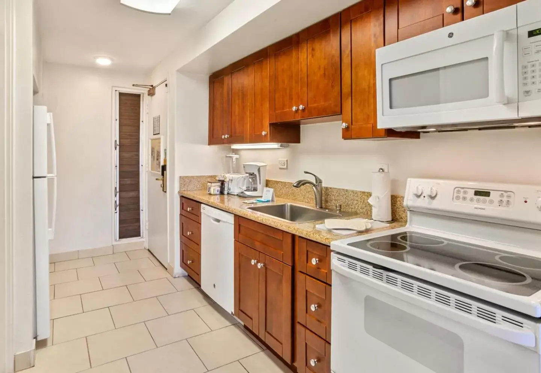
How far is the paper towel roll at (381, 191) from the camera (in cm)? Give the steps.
Endpoints: (380, 168), (382, 221)
Real span ≈ 30.0 cm
Apparent span = √((382 - 380)² + (221 - 168)²) = 53 px
Focal length ≈ 340 px
Depth = focal length × real span / apparent span = 340 × 30.0 / 53 = 192.5 cm
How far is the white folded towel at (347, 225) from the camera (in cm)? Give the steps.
Endpoints: (324, 224), (371, 224)
Real span ≈ 23.7 cm
Apparent span = 371 - 324 = 47 px
Depth = focal length × real span / apparent span = 340 × 23.7 / 47 = 171.4 cm
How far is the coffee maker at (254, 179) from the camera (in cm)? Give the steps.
Endpoints: (254, 162), (254, 196)
Real span ≈ 30.6 cm
Apparent span = 196 - 162 = 34 px
Depth = focal length × real span / apparent span = 340 × 30.6 / 34 = 306.0 cm
